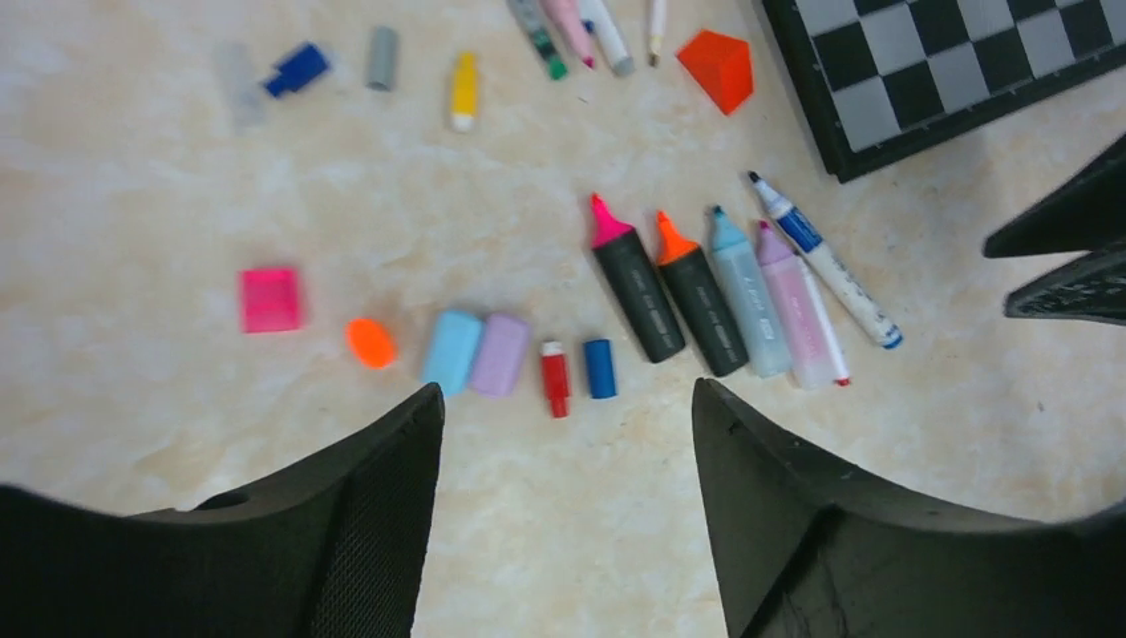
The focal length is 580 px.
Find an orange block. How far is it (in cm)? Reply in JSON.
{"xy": [713, 56], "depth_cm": 32.4}
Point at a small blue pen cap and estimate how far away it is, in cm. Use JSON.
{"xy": [596, 348], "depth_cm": 30.9}
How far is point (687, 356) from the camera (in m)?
0.333
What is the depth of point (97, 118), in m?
0.275
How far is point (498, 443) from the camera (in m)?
0.310
